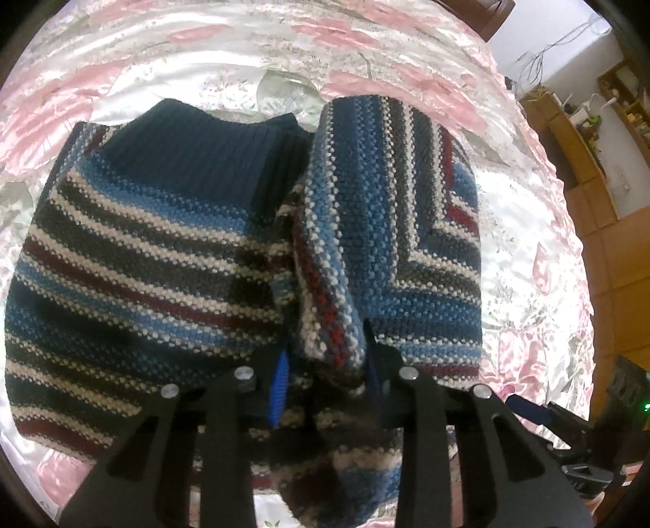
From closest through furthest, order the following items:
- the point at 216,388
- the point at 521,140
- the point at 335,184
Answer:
1. the point at 216,388
2. the point at 335,184
3. the point at 521,140

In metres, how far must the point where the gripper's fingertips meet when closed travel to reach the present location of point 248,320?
0.045

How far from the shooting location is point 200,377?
4.59 inches

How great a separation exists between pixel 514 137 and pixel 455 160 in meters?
0.502

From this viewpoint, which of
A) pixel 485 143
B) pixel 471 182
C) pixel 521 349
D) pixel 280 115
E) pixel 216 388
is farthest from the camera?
pixel 485 143

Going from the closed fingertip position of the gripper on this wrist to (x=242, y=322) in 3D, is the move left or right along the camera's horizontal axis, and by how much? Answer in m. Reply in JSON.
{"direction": "left", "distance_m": 0.048}

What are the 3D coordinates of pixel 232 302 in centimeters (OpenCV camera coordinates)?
(-5.4, 2.0, 13.5)

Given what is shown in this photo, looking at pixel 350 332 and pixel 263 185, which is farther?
pixel 263 185

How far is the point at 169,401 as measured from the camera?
0.187 feet

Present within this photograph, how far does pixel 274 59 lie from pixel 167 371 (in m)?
0.327

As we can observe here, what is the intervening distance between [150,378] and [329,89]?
310 mm

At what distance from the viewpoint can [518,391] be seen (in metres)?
0.209

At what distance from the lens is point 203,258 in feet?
0.444

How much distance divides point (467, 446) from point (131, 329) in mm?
165

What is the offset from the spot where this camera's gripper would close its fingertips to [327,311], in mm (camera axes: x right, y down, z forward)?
(1, -16, -26)

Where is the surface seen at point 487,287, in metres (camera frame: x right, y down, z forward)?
(0.182, 0.023, 0.239)

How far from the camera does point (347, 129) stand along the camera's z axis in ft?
0.449

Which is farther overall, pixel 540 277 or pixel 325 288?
pixel 540 277

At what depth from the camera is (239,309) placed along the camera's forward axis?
136 mm

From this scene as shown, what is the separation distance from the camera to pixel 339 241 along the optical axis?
121 millimetres

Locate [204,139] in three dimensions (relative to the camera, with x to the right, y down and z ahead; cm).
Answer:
(-9.1, -9.4, 15.1)

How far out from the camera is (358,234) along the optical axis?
0.124m

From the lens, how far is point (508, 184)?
0.305 metres

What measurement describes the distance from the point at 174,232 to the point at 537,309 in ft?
1.371

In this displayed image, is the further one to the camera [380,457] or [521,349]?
[521,349]

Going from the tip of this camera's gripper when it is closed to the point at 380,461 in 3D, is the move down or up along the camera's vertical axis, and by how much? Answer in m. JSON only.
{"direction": "down", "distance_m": 0.052}

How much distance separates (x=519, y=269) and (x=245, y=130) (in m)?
0.361
